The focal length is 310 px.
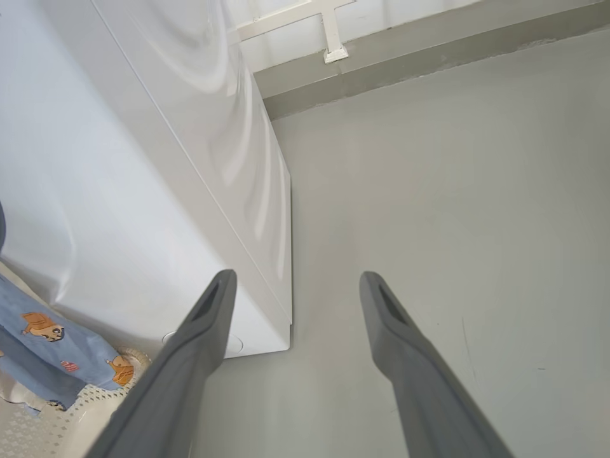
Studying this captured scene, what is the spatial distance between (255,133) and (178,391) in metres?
0.46

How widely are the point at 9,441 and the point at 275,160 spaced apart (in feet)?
1.89

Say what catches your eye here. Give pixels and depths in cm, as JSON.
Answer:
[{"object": "low wall ledge", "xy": [422, 58], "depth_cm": 84.4}, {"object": "washing machine", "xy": [135, 158], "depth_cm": 20.2}]

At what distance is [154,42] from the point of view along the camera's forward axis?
236 mm

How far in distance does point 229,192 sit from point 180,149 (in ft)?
0.30

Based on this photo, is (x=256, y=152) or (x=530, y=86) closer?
(x=256, y=152)

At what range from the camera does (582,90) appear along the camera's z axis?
0.65 metres

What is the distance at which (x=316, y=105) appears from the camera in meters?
0.92

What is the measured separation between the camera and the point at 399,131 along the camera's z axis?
0.74m

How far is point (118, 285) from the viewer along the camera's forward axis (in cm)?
30.2

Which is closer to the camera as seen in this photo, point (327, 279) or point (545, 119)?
point (327, 279)

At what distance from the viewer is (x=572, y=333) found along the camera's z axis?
1.200 ft

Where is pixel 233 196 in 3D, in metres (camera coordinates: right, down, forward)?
(-0.077, -0.034, 0.340)

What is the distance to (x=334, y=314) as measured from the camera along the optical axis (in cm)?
46.9

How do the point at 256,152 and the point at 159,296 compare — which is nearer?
the point at 159,296

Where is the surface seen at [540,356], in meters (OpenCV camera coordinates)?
(0.265, 0.144, 0.360)

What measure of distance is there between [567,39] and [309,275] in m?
0.92

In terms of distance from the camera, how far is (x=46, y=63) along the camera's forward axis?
15.7 cm
